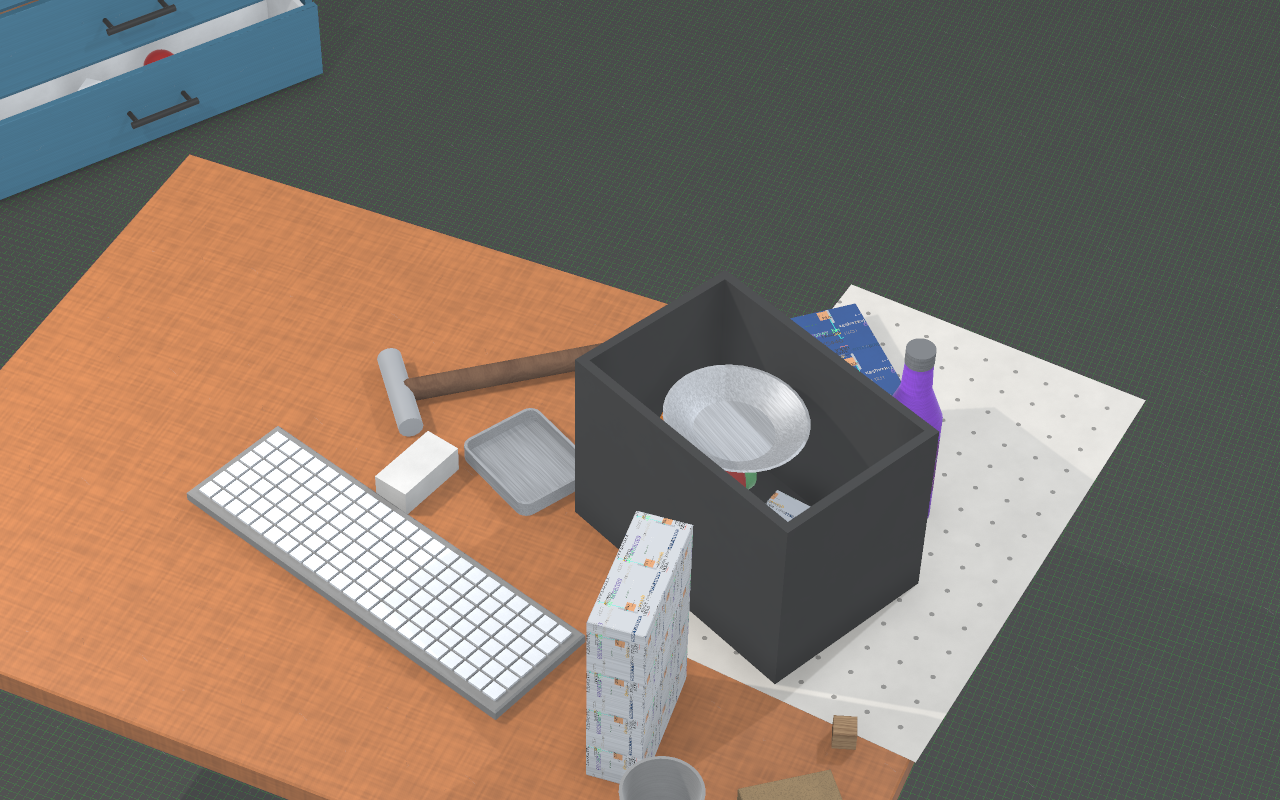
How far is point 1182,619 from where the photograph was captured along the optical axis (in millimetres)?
3529

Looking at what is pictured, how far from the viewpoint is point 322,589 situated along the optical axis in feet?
8.758

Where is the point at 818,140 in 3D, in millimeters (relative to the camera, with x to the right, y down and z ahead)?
(281, -409, 4213)

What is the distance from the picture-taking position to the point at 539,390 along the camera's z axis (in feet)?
9.483

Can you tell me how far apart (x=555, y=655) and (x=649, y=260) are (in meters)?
1.472

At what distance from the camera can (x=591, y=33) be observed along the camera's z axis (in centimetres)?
439.7

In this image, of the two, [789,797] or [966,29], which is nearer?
[789,797]

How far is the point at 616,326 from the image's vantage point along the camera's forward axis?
2.963 metres

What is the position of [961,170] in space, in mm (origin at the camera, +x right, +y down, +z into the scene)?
(501, -357, 4167)

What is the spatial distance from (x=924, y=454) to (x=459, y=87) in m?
1.908

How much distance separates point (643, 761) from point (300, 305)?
0.813m

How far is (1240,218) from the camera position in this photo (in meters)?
4.098

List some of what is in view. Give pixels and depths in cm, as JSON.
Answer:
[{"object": "hammer", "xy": [462, 380], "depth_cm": 286.8}, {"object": "block", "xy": [417, 472], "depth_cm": 275.8}]

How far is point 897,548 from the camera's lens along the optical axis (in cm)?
262.7

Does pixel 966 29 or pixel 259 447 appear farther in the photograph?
pixel 966 29

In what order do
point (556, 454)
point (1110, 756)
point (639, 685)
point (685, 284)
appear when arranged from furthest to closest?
point (685, 284) > point (1110, 756) > point (556, 454) > point (639, 685)

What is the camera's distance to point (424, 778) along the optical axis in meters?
2.523

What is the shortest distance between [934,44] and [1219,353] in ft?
2.644
